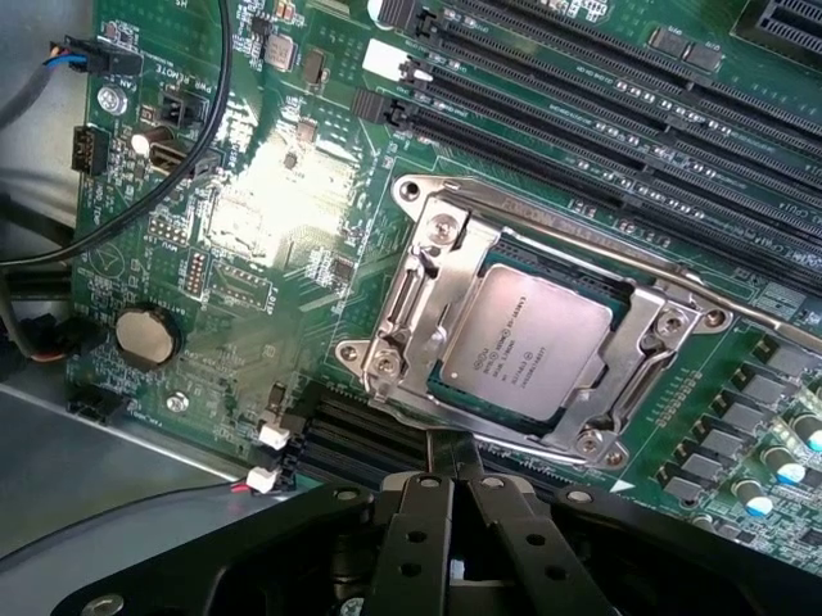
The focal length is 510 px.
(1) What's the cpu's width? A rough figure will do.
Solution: 4 centimetres
